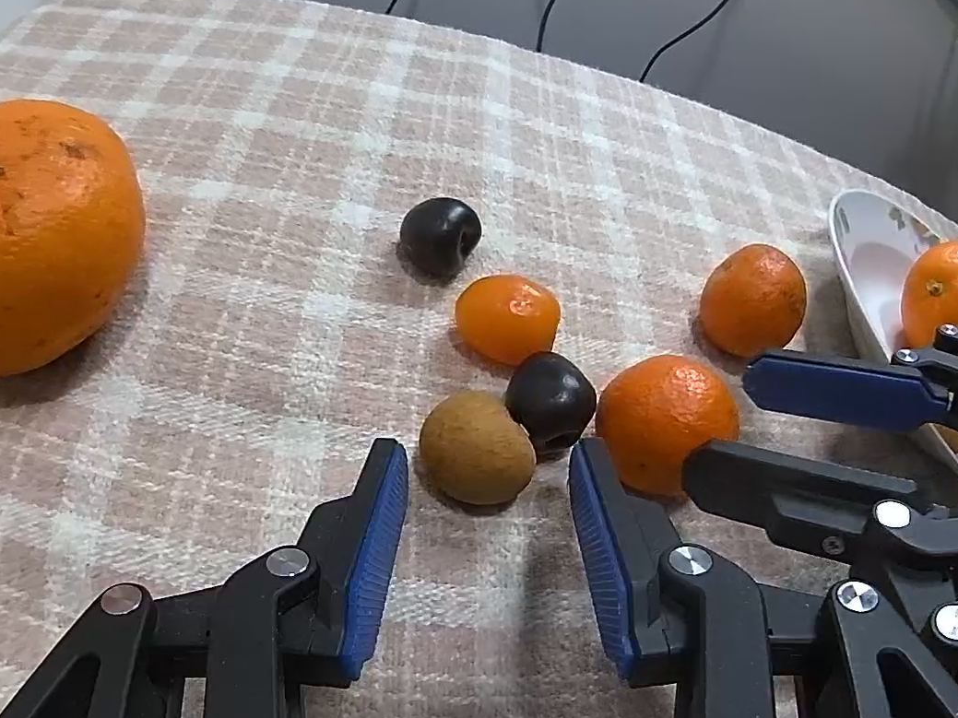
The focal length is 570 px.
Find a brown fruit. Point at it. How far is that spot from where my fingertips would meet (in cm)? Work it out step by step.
Where the fingertips would meet: at (488, 456), depth: about 13.1 cm
Brown fruit: at (477, 454), depth: about 11.9 cm
Forward = object depth - fingertip depth = 11.9 - 13.1 = -1.2 cm
Right of the fingertips: about -0.2 cm
Down from the fingertips: about -0.3 cm
Distance = sqrt(forward^2 + right^2 + down^2) = sqrt((-1.2)^2 + (-0.2)^2 + (-0.3)^2) = 1.3 cm
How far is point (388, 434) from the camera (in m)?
0.136
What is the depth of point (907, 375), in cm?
11.8
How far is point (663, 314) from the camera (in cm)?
19.1
